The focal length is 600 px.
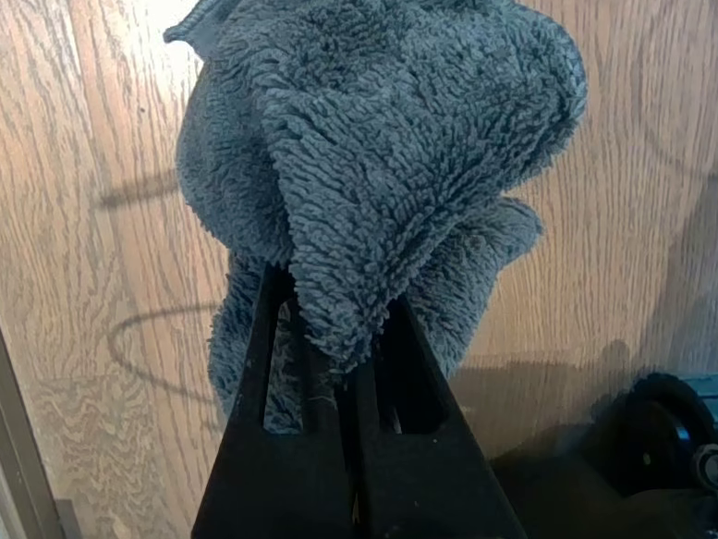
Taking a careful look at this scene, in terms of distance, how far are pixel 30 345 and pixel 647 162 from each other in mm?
536

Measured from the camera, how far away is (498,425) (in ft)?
1.93

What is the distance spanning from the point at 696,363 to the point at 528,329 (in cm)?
16.0

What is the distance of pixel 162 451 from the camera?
55.7 centimetres

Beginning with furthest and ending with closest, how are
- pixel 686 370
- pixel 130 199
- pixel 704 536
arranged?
pixel 686 370 > pixel 130 199 > pixel 704 536

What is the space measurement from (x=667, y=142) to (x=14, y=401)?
1.930 feet

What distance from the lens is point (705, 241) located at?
534 mm

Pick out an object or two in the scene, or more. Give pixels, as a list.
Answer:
- fuzzy grey cloth [376, 116]

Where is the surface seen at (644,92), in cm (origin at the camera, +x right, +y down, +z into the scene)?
(20.9, -13.1, 47.9)

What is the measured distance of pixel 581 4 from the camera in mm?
449

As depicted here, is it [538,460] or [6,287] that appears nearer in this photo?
[6,287]

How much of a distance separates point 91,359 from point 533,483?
412 millimetres

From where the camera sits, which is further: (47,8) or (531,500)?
(531,500)

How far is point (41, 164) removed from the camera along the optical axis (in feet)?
1.45

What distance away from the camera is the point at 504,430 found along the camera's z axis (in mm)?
591

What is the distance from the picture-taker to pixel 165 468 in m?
0.56

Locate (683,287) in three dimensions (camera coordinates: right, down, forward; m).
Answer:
(0.272, 0.016, 0.549)

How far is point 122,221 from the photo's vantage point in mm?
467
